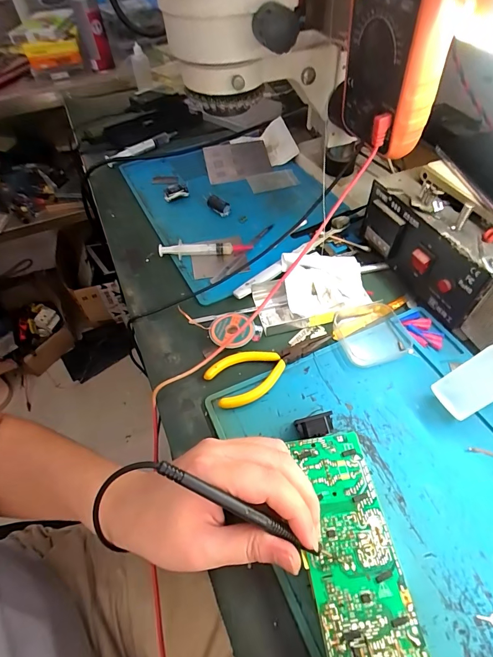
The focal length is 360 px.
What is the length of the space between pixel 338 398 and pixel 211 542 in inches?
6.41

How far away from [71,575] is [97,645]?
0.072 metres

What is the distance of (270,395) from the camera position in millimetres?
325

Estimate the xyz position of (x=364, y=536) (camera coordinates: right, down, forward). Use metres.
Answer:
(0.077, 0.137, 0.235)

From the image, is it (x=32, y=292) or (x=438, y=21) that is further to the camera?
(x=32, y=292)

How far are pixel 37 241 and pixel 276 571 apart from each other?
1527mm

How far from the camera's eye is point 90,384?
1207mm

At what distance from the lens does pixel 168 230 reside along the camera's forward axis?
1.578ft

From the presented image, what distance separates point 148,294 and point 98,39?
0.742 metres

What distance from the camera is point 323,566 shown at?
227 mm

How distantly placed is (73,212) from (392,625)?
979 millimetres

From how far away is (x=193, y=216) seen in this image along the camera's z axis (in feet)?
1.626

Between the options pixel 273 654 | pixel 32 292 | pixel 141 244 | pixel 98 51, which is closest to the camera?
pixel 273 654

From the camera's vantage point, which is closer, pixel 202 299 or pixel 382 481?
pixel 382 481

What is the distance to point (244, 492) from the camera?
211 mm

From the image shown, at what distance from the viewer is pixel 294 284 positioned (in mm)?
391

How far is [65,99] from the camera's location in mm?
743

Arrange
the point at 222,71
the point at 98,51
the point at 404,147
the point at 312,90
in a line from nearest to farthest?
the point at 404,147 < the point at 222,71 < the point at 312,90 < the point at 98,51

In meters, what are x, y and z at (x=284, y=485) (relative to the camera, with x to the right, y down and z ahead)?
(0.023, 0.094, 0.214)

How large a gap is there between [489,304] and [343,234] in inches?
7.63

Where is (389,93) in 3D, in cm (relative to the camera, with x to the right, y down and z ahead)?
(11.3, -18.7, 28.5)

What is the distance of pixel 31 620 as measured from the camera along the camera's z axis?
0.307 metres
